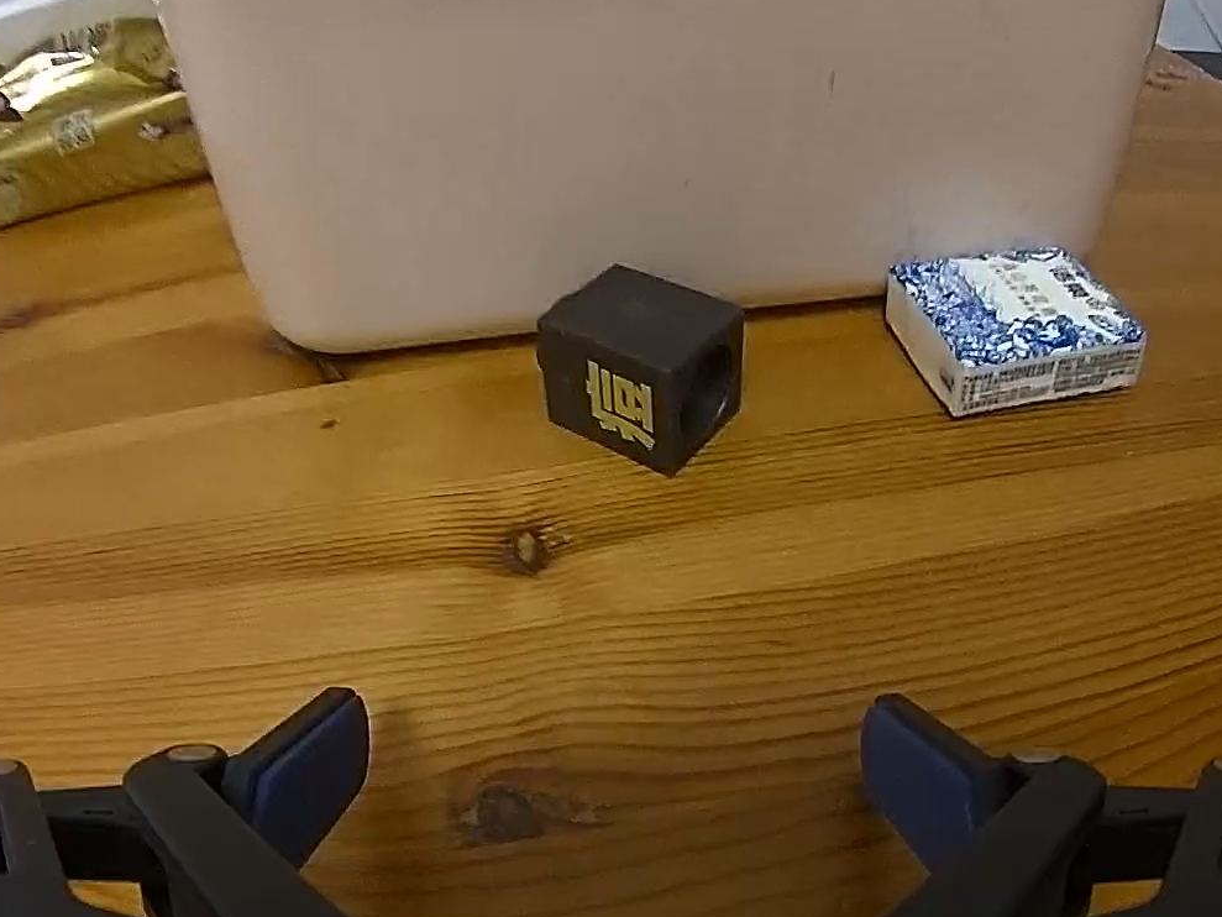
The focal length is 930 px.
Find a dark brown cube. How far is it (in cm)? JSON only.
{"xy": [639, 382], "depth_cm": 21.0}
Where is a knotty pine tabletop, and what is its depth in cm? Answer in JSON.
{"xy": [492, 616], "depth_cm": 19.7}
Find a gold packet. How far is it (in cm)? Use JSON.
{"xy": [61, 141], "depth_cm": 35.0}
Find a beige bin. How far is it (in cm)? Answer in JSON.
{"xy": [666, 97], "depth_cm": 20.6}
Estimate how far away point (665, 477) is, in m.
0.225
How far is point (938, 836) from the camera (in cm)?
11.3
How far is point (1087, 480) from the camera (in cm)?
21.7
